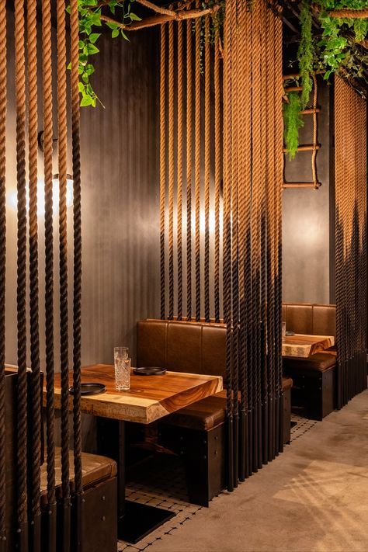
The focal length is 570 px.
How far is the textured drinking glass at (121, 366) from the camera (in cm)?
286.9
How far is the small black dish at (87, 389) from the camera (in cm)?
279.3
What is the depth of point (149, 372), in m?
3.19
